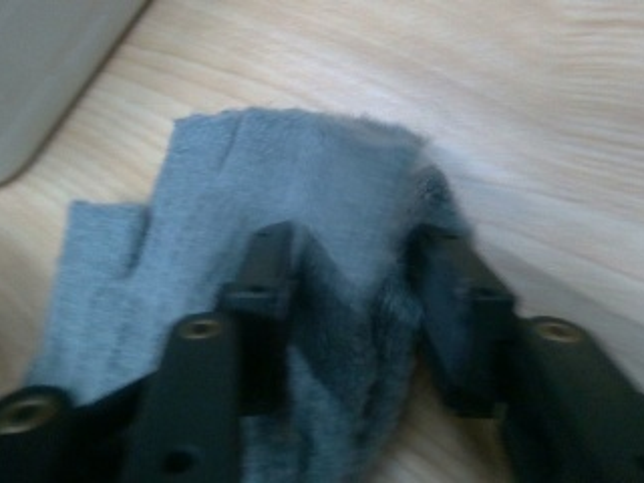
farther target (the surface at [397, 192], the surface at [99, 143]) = surface at [99, 143]
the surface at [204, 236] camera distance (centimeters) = 11
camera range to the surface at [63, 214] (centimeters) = 16
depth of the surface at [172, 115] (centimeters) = 16
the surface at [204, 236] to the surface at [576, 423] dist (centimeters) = 9
